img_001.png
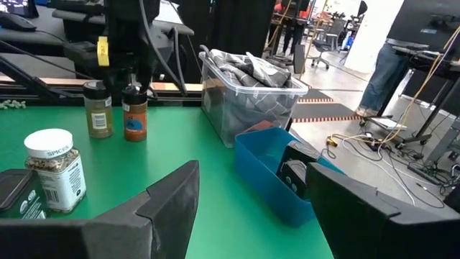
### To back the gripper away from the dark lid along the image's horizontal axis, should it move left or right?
right

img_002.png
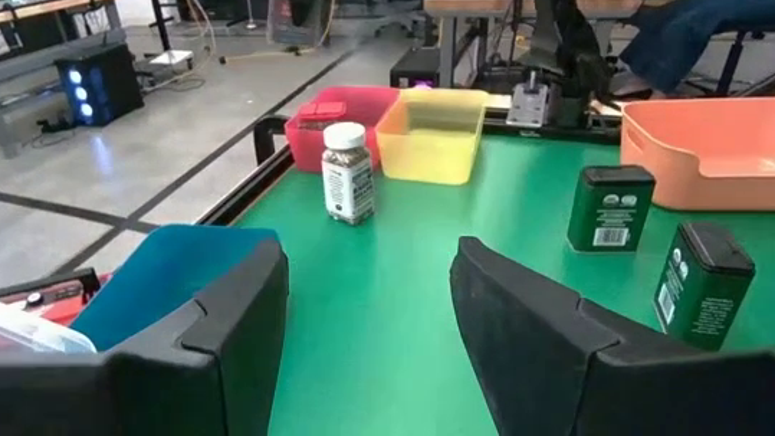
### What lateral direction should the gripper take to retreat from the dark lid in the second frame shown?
left

